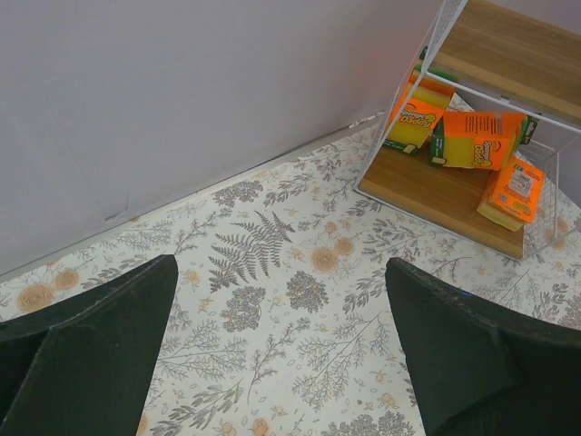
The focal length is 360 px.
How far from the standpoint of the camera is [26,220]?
368mm

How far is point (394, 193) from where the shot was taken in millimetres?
516

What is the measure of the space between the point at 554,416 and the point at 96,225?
473 millimetres

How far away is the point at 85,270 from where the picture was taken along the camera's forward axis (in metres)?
0.42

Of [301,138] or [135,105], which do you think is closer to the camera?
[135,105]

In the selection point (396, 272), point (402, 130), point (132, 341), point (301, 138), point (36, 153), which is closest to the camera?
point (132, 341)

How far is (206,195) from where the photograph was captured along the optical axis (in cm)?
49.6

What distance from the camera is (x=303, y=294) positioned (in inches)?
17.52

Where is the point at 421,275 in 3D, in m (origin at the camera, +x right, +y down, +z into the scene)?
(0.045, 0.018, 0.116)

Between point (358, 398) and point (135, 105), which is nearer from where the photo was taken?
point (135, 105)

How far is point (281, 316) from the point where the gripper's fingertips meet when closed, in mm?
295

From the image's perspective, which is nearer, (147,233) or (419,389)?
(419,389)

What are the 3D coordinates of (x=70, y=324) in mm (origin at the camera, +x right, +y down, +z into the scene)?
(-47, 23, 78)

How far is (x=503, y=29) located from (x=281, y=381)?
46.6 centimetres

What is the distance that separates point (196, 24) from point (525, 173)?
0.50 meters

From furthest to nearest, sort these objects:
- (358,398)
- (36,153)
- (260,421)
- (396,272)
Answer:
1. (358,398)
2. (260,421)
3. (36,153)
4. (396,272)

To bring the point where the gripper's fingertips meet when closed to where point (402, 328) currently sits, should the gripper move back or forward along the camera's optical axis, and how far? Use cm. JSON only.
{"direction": "back", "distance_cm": 2.3}

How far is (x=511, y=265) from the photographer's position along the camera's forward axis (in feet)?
1.71

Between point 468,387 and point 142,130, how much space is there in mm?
374

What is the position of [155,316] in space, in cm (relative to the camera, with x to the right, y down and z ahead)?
(-4.5, 3.3, 12.5)

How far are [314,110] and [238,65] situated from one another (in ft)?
0.53

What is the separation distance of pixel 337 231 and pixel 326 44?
23.8 centimetres

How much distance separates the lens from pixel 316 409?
15.35 inches

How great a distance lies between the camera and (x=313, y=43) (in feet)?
1.37

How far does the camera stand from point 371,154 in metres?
0.50

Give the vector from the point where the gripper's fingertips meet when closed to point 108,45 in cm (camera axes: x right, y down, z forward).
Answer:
(-14.0, -15.9, 13.4)

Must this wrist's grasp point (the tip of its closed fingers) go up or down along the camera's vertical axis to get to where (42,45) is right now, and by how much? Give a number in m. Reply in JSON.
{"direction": "up", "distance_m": 0.145}
